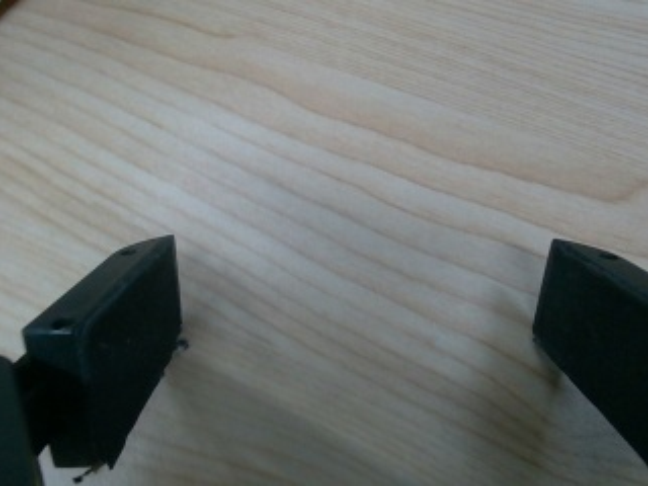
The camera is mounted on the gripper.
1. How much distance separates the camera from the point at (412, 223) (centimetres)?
The depth is 11.5 cm.
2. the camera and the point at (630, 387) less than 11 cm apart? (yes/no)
Yes.
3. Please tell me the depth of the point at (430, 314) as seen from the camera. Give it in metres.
The depth is 0.104 m.
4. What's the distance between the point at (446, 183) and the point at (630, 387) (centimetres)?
~6.7 cm
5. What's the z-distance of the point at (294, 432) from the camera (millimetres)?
Roughly 92 mm.
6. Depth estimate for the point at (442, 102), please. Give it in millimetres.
About 135 mm.
